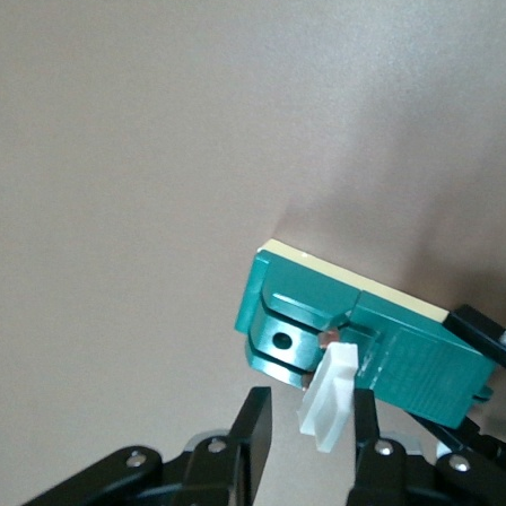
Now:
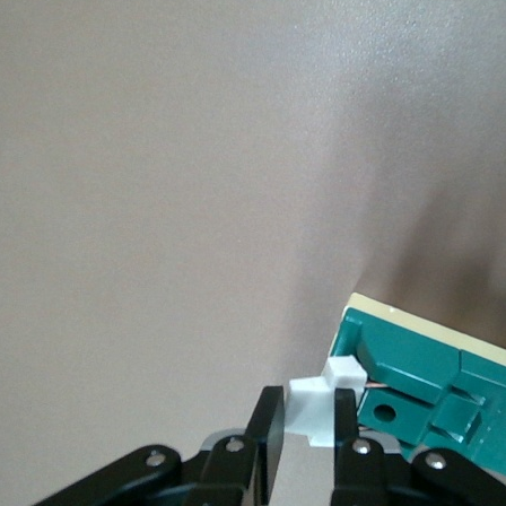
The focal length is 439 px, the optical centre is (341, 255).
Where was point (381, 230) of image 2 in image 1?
[294, 180]
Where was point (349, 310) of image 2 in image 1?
[262, 251]
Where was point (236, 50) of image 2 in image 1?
[160, 4]
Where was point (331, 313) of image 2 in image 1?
[251, 259]
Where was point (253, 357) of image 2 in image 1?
[181, 302]
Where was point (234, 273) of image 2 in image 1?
[162, 220]
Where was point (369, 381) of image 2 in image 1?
[270, 310]
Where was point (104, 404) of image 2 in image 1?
[43, 350]
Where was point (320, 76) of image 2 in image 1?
[236, 31]
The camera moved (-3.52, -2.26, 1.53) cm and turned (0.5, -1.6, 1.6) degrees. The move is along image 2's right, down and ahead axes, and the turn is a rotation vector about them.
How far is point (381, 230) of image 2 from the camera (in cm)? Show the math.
Same point in image 1: (294, 180)
Lens distortion: small
With the camera's turn undone = (294, 180) rotated by (-0.5, 1.6, -1.6) degrees = (304, 185)
Shift in x = 304 - 381 = -77 px
Pixels from centre = 304 - 341 = -37 px
Depth = (focal length * move right - pixels from centre * move ahead) / shift = (439 * (-3.52) - (-37) * 1.53) / (-77) = (-1545.28 - (-56.61)) / (-77) = -1488.67 / (-77) = 19.3 cm
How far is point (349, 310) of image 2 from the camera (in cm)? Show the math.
Same point in image 1: (262, 251)
Lens distortion: small
With the camera's turn undone = (262, 251) rotated by (-0.5, 1.6, -1.6) degrees = (275, 257)
Shift in x = 275 - 349 = -74 px
Pixels from centre = 275 - 341 = -66 px
Depth = (focal length * move right - pixels from centre * move ahead) / shift = (439 * (-3.52) - (-66) * 1.53) / (-74) = (-1545.28 - (-100.98)) / (-74) = -1444.3 / (-74) = 19.5 cm
